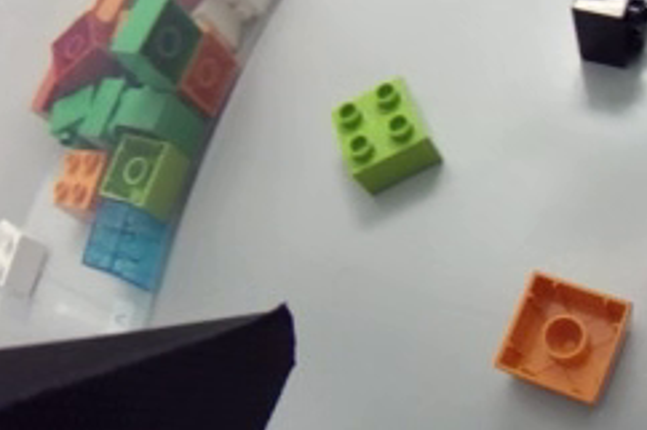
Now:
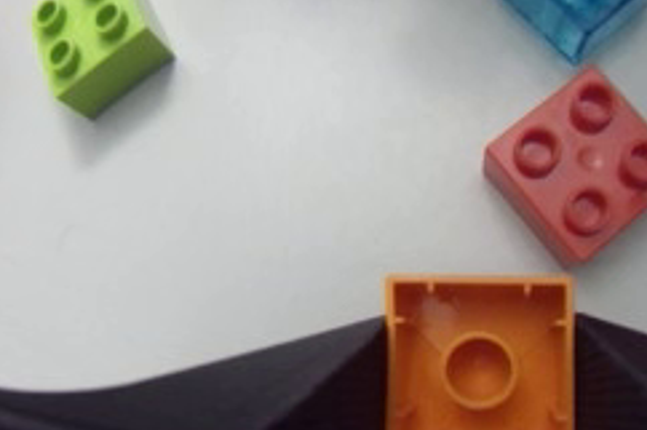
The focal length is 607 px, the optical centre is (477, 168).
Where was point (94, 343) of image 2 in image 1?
[348, 354]
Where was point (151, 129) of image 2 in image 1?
[418, 210]
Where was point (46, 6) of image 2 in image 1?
[347, 107]
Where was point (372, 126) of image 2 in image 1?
[584, 230]
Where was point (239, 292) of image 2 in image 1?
[471, 333]
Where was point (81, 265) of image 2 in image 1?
[348, 298]
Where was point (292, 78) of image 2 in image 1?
[530, 189]
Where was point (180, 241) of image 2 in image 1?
[432, 292]
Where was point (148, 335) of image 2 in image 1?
[394, 354]
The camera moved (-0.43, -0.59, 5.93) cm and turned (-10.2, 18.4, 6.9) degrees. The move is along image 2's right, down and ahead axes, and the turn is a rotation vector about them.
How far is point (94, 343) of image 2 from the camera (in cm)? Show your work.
Match in image 1: (348, 354)
Lens distortion: too large to triangulate
Estimated depth ≈ 12.9 cm
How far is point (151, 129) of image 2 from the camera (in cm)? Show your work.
Match in image 1: (418, 210)
Lens distortion: too large to triangulate
Estimated depth ≈ 14.4 cm
